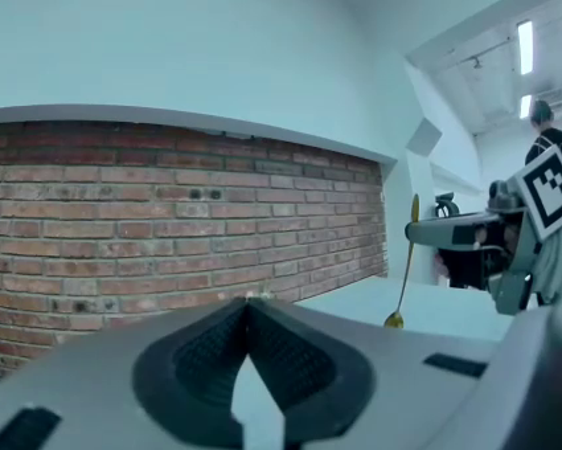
Estimate the distance from the camera to the spot at 282,41. Answer in cm. Answer in JSON.
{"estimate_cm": 66.7}

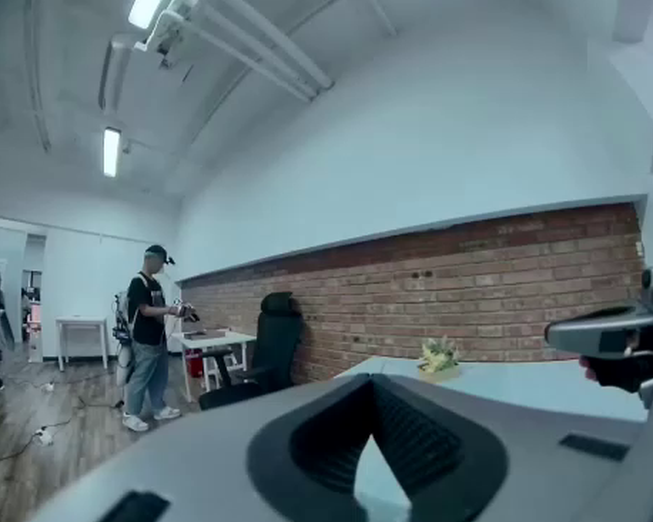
Estimate the distance from the camera to the spot at 409,330. Answer in cm. Answer in JSON.
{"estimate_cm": 101.4}

